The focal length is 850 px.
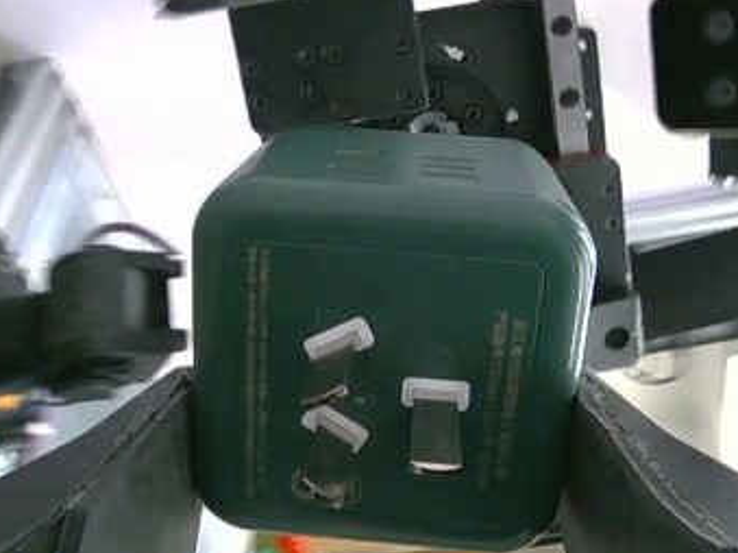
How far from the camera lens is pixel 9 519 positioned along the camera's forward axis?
82 mm

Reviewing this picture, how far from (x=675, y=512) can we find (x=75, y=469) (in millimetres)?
65

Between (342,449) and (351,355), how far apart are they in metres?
0.015

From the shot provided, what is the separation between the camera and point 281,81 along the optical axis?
237 millimetres

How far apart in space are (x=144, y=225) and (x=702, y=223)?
555 mm

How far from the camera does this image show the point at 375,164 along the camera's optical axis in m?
0.132

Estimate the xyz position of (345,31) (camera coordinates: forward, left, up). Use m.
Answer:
(0.231, 0.007, 0.067)

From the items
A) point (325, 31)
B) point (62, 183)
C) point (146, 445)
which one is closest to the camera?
point (146, 445)

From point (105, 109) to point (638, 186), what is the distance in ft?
1.657

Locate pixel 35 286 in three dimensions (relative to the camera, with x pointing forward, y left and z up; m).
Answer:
(0.662, 0.260, -0.007)

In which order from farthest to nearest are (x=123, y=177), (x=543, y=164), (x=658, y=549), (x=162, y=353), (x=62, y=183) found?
(x=123, y=177)
(x=62, y=183)
(x=162, y=353)
(x=543, y=164)
(x=658, y=549)

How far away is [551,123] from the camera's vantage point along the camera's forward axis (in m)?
0.248

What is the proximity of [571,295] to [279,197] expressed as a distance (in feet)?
0.140

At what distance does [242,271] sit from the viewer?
0.120 metres

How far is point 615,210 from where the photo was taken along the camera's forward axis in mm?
250

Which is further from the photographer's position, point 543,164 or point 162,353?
point 162,353

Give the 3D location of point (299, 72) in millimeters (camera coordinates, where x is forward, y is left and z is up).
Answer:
(236, 19, 56)

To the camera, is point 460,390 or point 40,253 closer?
point 460,390

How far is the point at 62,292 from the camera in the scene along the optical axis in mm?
499

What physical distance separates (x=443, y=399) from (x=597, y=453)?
25mm

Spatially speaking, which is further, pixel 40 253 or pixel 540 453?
pixel 40 253

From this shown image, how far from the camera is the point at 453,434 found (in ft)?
0.394

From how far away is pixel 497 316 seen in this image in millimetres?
119
